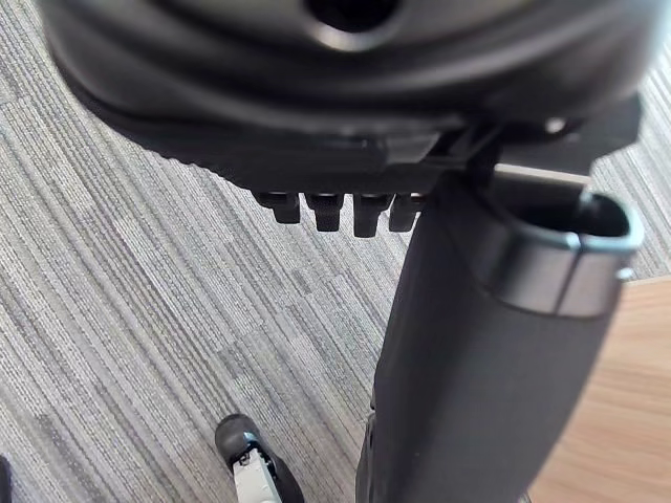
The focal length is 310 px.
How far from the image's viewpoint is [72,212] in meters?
0.458

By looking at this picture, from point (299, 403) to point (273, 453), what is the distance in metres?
0.080

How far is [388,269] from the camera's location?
621mm

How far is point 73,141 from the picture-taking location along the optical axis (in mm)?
473

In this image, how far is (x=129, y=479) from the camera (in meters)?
0.426

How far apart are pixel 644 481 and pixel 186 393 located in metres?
0.612

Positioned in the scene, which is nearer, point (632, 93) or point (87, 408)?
point (632, 93)

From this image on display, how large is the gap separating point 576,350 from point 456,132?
0.036 meters

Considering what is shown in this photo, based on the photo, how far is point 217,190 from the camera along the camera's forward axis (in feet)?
1.753

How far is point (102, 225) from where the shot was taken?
46.8 cm

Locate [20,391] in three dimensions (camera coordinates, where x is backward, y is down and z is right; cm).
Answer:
(-40.3, 16.2, -43.4)

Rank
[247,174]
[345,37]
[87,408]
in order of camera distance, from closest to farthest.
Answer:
[345,37] → [247,174] → [87,408]

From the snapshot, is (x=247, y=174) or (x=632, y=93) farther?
(x=247, y=174)

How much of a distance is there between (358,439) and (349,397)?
0.070m

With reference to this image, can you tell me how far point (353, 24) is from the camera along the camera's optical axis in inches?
1.40

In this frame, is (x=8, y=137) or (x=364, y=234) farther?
(x=8, y=137)

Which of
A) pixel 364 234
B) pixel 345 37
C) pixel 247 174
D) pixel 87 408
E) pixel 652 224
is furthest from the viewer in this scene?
pixel 652 224

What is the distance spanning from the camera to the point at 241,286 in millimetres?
520

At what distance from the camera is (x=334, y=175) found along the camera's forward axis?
7.2 centimetres

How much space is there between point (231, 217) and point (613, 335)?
0.557 m

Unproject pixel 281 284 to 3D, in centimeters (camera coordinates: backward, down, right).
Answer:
(-54.3, 2.9, -11.8)

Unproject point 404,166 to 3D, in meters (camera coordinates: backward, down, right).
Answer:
(-0.062, -0.020, 0.011)
